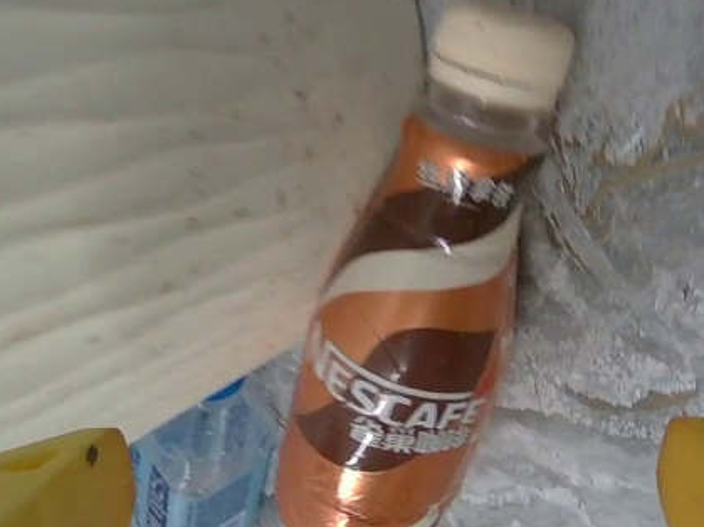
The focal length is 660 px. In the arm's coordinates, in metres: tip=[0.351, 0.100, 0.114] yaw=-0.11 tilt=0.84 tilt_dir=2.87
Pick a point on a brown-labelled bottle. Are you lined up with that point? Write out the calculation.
Brown-labelled bottle: at (410, 339)
Going straight down, the gripper lands at: (691, 267)
Gap right in the image ≈ -0.045 m
Gap up in the image ≈ -0.018 m
Image right, in the arm's axes = (cos(yaw), sin(yaw)) = (cos(-0.11), sin(-0.11)) = (0.994, -0.110)
Image up, in the arm's axes = (-sin(yaw), cos(yaw)) = (0.110, 0.994)
Move = gap right * image right + gap up * image up = -0.045 * (0.994, -0.110) + (-0.018) * (0.110, 0.994) = (-0.047, -0.013) m
New position = tip + move = (0.351, 0.100) + (-0.047, -0.013) = (0.304, 0.087) m
Length of the move = sqrt((-0.047)^2 + (-0.013)^2) = 0.049 m
Lined up (within 0.02 m)? 0.049 >= 0.02, so no
